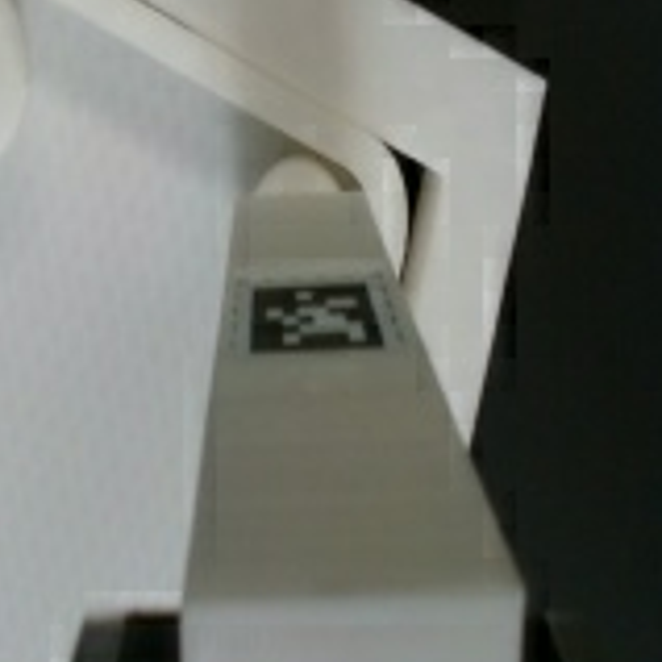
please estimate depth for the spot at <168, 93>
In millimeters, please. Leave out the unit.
192
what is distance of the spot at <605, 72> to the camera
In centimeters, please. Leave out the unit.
19.6
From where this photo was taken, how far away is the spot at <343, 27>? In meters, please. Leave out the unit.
0.167
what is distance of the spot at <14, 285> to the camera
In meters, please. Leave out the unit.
0.197
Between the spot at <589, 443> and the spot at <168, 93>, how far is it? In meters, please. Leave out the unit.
0.141
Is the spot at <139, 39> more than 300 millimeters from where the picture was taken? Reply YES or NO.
NO
